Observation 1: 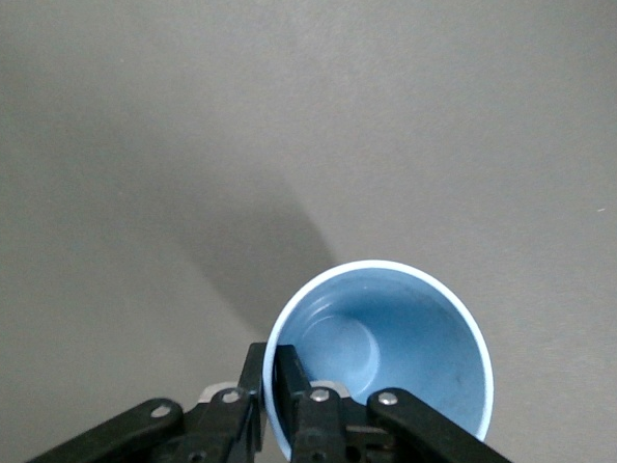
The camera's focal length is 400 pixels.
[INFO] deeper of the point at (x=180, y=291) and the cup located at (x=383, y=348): point at (x=180, y=291)
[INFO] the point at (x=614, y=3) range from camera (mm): 247
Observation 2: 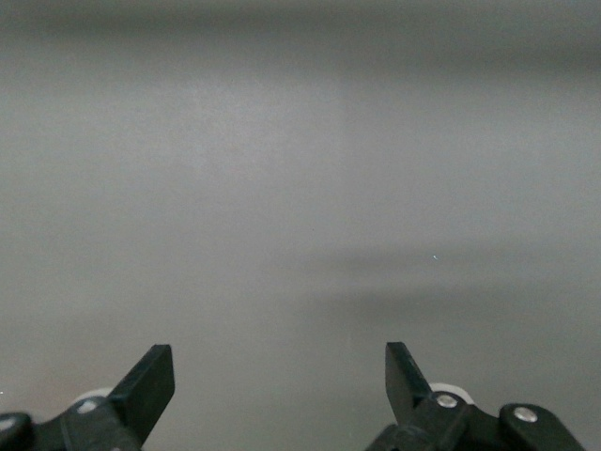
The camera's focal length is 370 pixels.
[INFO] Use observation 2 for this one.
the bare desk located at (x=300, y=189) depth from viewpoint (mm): 543
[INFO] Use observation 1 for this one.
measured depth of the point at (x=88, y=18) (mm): 280
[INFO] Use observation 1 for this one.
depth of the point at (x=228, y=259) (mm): 270
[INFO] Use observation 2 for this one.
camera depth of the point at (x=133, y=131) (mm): 530
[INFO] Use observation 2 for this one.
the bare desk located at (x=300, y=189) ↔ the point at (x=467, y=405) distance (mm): 456
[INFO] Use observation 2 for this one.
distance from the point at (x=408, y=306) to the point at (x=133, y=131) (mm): 491
